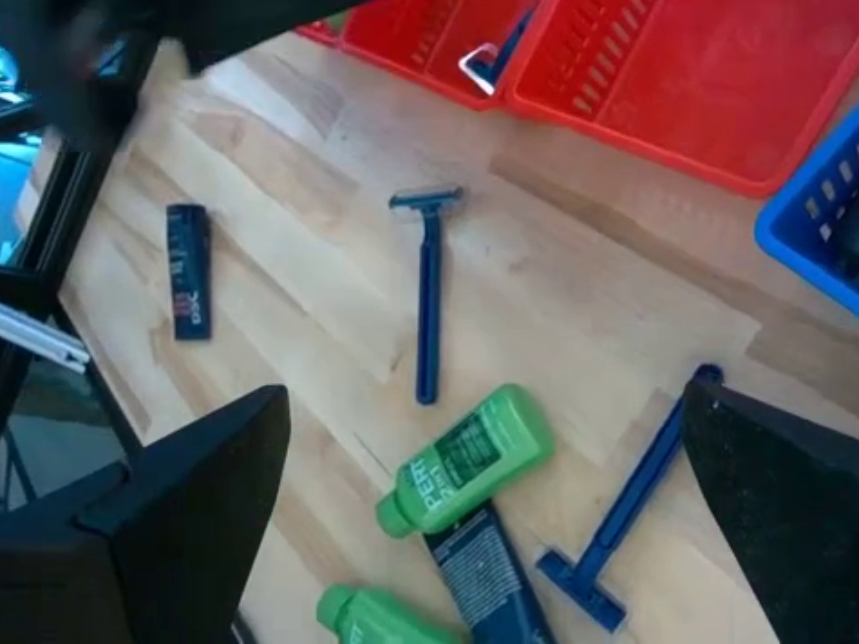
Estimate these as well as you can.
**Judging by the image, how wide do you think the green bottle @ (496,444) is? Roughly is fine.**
3 centimetres

